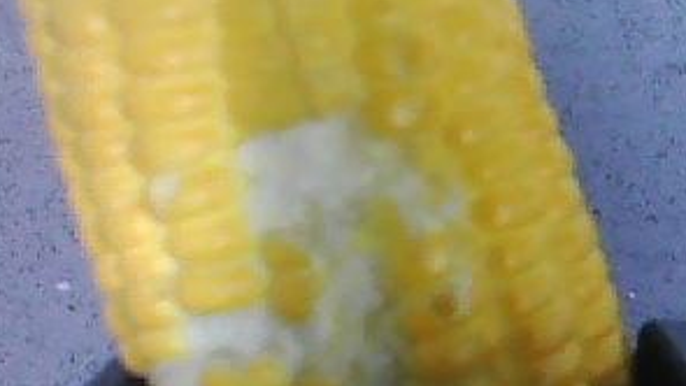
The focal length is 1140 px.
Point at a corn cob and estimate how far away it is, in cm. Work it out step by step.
Position in the image: (296, 73)
Endpoints: (84, 241), (548, 105)
Apparent span = sqrt((548 - 84)^2 + (241 - 105)^2) = 484 px
Real span ≈ 4.3 cm
Distance = focal length * real span / apparent span = 1140 * 4.3 / 484 = 10.1 cm
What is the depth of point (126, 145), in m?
0.096
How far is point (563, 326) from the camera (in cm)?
10.2
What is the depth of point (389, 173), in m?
0.095
